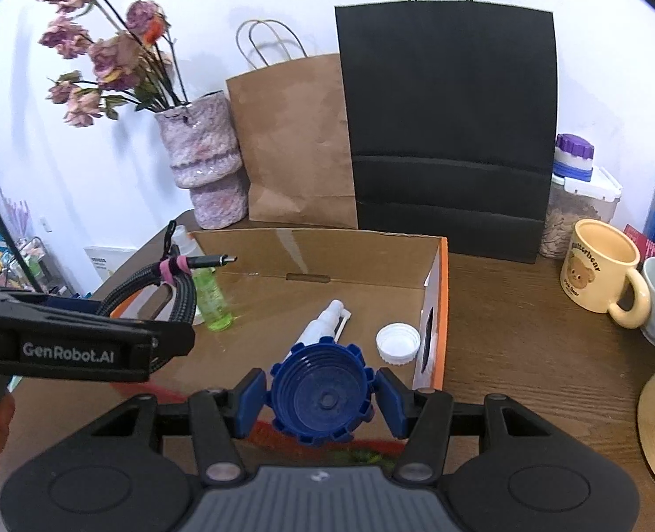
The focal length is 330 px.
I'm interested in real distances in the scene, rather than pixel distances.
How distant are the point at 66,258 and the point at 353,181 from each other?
1.55 meters

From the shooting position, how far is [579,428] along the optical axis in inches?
7.65

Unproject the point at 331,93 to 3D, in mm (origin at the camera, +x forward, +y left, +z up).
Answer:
(414, -6, 244)

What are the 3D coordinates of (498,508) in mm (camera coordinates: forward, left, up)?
(38, -30, -40)

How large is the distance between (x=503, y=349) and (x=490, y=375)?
0.04 meters

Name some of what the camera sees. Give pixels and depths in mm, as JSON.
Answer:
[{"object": "white bottle", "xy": [323, 324], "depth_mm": 311}, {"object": "blue ribbed cap", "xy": [320, 399], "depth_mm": 136}, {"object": "yellow bear mug", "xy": [598, 267], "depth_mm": 268}, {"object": "jar", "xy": [580, 201], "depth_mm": 316}]

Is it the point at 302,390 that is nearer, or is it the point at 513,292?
the point at 302,390

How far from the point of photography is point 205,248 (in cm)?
43.8

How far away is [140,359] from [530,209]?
1.365 feet

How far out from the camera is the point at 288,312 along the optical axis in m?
0.37

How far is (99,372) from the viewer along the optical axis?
9.8 cm

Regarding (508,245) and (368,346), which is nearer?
(368,346)

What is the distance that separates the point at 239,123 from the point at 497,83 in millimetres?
399

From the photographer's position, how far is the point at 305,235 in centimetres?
37.9

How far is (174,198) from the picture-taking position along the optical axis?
736mm

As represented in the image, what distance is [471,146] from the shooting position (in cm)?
33.9

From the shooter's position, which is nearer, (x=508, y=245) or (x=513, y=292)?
(x=513, y=292)

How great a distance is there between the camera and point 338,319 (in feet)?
1.10
